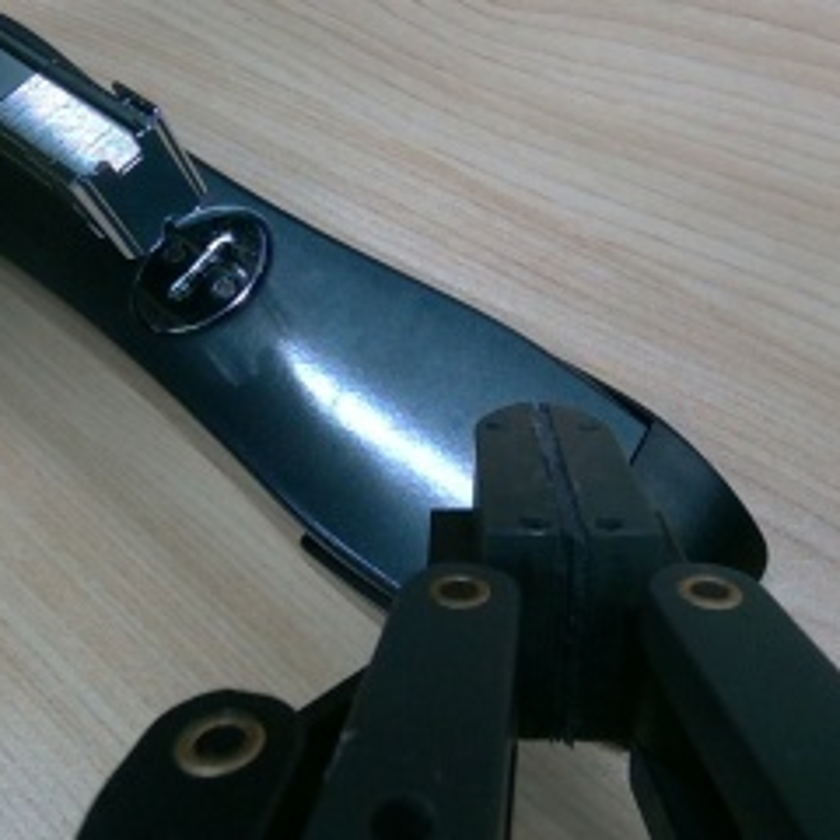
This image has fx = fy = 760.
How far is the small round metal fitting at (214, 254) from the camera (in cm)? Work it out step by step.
Physical size ≈ 2.6 cm
Edge pixels: (161, 331), (245, 211)
Size in the image = √((245 − 161)² + (331 − 211)²) = 146 px
Depth = focal length × physical size / size in the image = 760 × 2.6 / 146 = 13.5 cm
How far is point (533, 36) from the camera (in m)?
0.178
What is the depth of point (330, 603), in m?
0.126
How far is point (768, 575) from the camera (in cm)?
12.0
